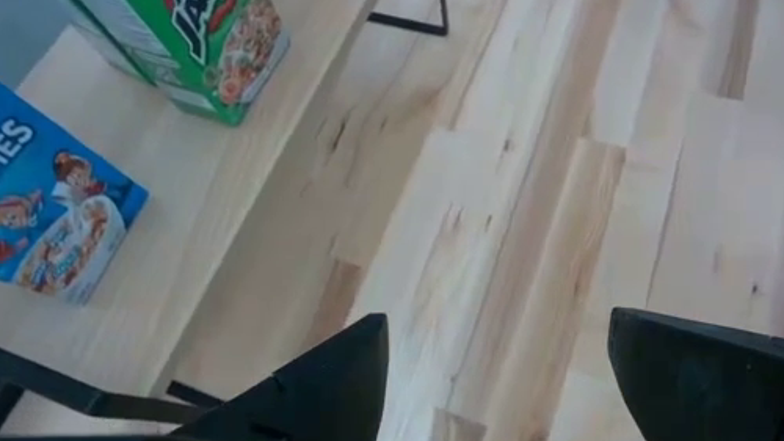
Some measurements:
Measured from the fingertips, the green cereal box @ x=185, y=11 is 22.8 centimetres away.
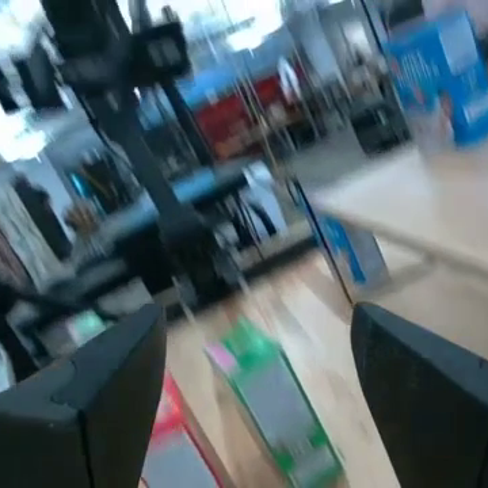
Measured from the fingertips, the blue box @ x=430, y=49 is 40.6 centimetres away.
